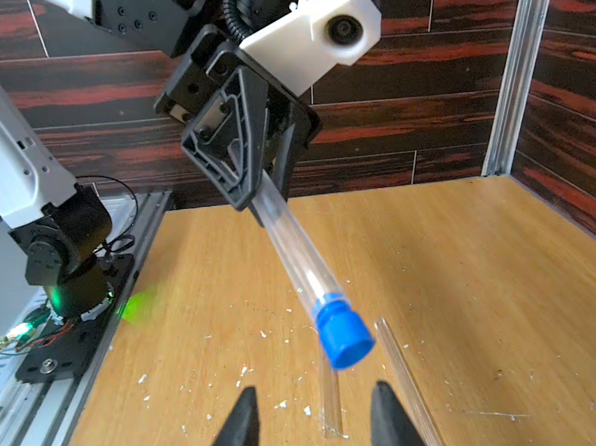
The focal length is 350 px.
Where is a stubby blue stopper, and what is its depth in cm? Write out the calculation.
Position in the image: (348, 342)
Edge pixels: (321, 339), (361, 319)
Span in the image = √((361 - 321)² + (339 - 319)²) = 45 px
Actual span ≈ 1.5 cm
Distance = focal length × actual span / span in the image = 350 × 1.5 / 45 = 11.7 cm
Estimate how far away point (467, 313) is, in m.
0.443
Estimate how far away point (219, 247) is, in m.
0.591
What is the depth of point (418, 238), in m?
0.586
